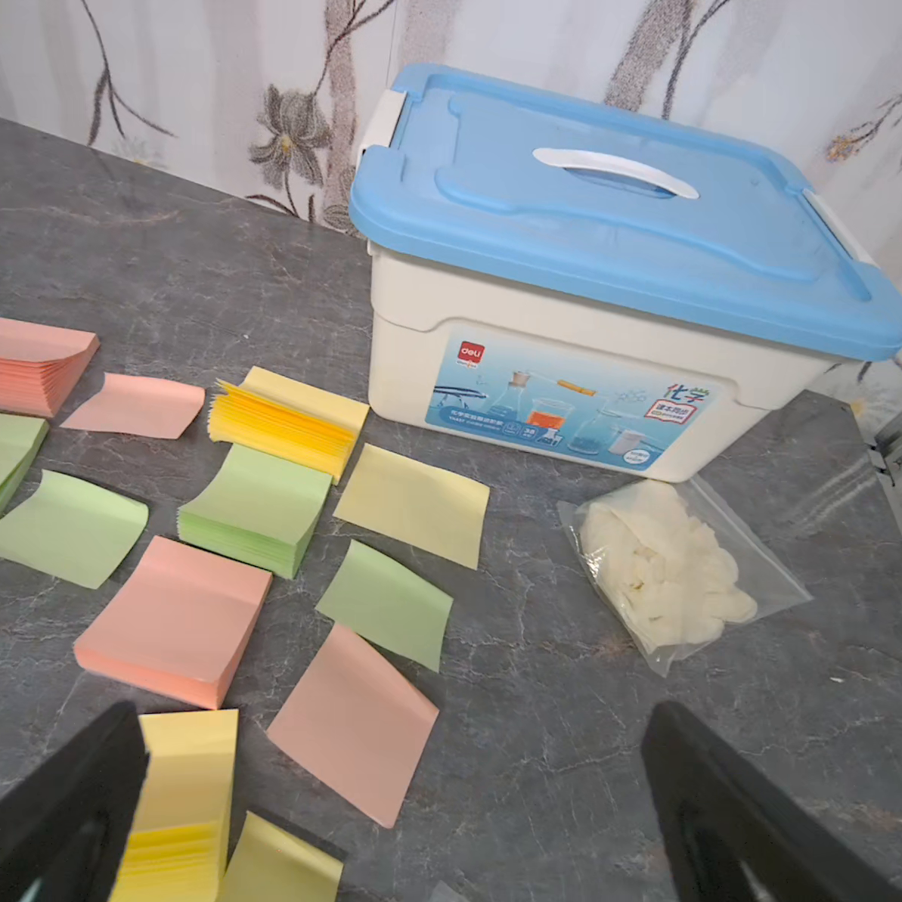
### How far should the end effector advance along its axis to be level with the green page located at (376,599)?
19.2 centimetres

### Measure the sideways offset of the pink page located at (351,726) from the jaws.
2.4 centimetres to the left

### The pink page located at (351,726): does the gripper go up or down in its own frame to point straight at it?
down

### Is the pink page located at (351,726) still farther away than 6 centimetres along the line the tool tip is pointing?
yes

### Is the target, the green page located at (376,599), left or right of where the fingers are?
left

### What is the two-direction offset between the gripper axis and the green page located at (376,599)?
1.2 centimetres to the left; 14.7 centimetres down

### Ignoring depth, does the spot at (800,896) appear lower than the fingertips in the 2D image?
yes

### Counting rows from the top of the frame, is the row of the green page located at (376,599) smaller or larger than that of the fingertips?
smaller

